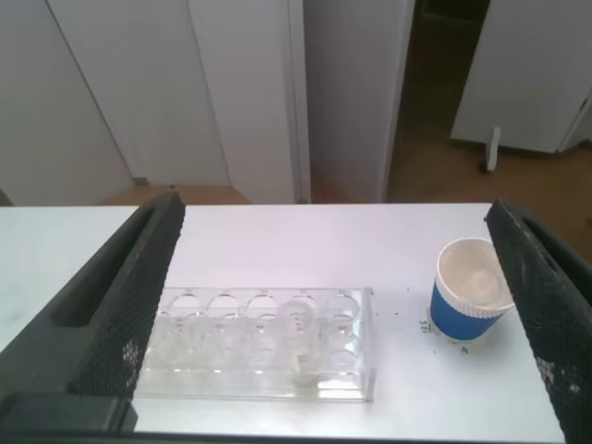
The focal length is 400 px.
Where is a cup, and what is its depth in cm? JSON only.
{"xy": [470, 297], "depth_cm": 34.3}
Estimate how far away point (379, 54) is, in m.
1.042
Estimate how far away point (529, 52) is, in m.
1.304
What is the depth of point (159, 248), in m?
0.106
